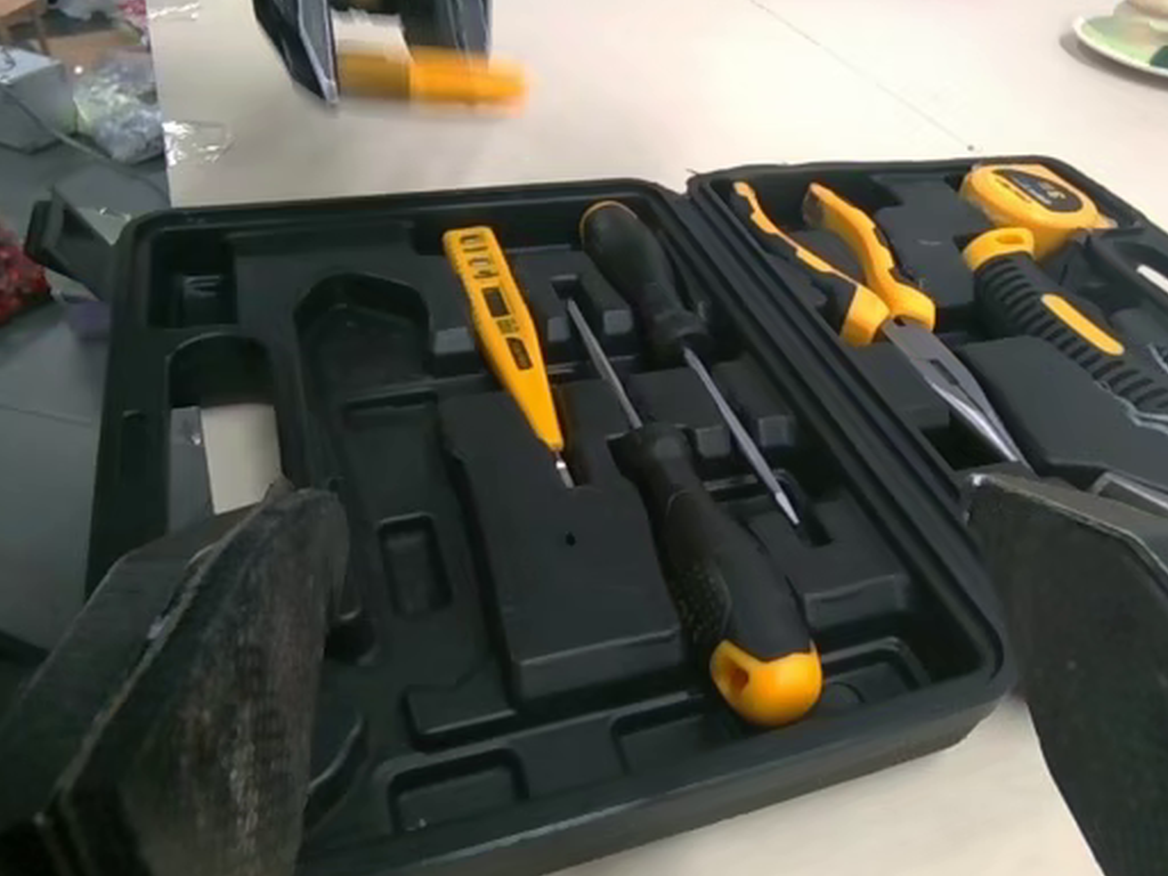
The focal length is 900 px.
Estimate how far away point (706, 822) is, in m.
0.177
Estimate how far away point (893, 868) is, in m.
0.180
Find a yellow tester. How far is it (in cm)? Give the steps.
Pixel: (503, 318)
Opposite edges: (482, 353), (536, 333)
Size in pixels = √((536 - 482)² + (353 - 333)²) = 58 px
Actual size ≈ 1.8 cm
Distance = focal length × actual size / size in pixels = 900 × 1.8 / 58 = 27.9 cm
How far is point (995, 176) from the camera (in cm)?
36.8
